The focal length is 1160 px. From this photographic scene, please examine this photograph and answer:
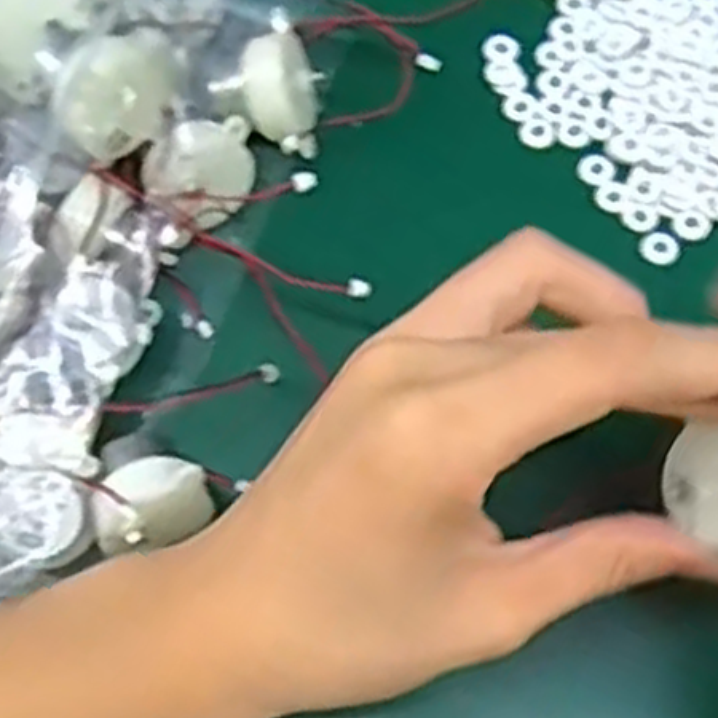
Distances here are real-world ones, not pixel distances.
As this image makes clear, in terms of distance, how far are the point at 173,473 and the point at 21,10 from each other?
5.38 inches

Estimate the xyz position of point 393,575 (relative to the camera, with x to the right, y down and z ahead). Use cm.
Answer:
(0.7, 4.6, 24.7)

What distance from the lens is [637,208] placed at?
36.5 centimetres

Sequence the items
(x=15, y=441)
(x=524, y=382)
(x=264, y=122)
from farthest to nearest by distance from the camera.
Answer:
(x=264, y=122)
(x=15, y=441)
(x=524, y=382)

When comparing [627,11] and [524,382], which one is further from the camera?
[627,11]

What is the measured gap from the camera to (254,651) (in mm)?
258

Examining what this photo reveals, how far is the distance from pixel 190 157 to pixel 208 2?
0.059m

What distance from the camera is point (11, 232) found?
11.63 inches

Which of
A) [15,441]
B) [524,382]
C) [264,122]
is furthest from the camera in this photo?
[264,122]

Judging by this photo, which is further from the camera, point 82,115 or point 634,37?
point 634,37

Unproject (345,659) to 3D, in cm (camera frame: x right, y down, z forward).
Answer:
(-0.3, 6.8, 26.0)

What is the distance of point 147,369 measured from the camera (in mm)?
347

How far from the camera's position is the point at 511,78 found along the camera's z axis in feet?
1.253

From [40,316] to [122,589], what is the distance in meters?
0.076

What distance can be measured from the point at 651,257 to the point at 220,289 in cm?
13.3

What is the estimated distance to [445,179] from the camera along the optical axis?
37.3cm

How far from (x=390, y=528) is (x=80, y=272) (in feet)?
0.397

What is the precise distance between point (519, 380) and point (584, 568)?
2.47 inches

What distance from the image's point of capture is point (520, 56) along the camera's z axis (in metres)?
0.384

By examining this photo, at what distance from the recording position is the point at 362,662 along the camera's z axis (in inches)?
10.29

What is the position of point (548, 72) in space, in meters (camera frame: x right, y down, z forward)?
(0.061, -0.093, 0.382)

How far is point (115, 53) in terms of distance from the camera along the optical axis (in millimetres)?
313
